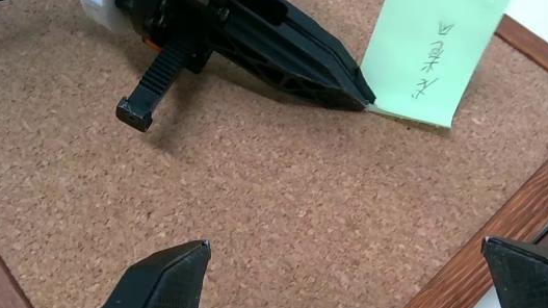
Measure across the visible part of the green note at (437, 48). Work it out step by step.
Real size ≈ 5.0 cm
Opposite edges: (376, 26), (477, 63)
Size in pixels = √((477 - 376)² + (63 - 26)²) = 108 px
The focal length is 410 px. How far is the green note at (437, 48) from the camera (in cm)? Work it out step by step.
Depth = focal length · real size / size in pixels = 410 · 5.0 / 108 = 19.0 cm
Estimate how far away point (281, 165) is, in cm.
17.5
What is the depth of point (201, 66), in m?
0.184
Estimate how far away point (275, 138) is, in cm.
18.1
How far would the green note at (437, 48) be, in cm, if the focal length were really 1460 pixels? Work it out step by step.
Depth = focal length · real size / size in pixels = 1460 · 5.0 / 108 = 67.6 cm
